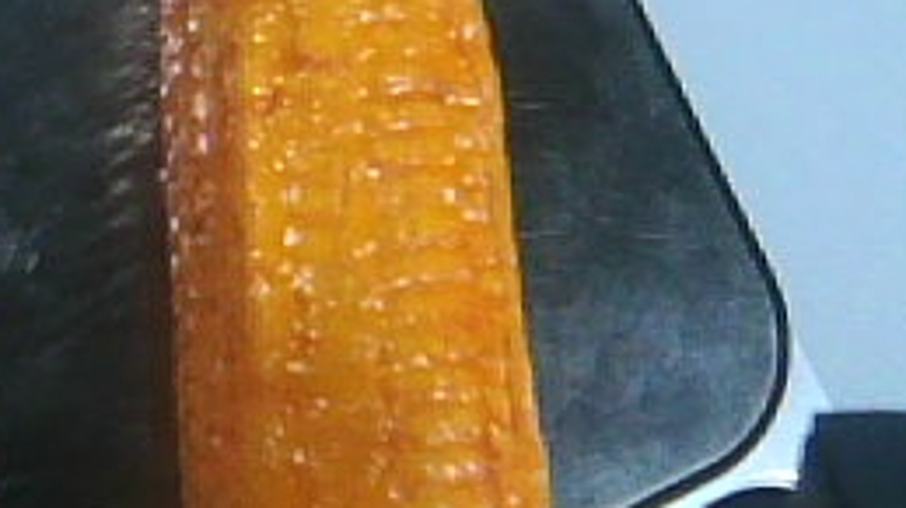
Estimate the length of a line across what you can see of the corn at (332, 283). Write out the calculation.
True size ≈ 3.8 cm
Edges: (175, 302), (515, 263)
Apparent size = √((515 - 175)² + (302 - 263)²) = 342 px
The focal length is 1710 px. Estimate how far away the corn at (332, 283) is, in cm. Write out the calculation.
Depth = focal length × true size / apparent size = 1710 × 3.8 / 342 = 19.0 cm
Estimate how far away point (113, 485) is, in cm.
21.0
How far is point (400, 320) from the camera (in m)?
0.183
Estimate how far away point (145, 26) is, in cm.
22.4
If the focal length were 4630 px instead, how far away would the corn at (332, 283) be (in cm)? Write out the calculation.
Depth = focal length × true size / apparent size = 4630 × 3.8 / 342 = 51.4 cm
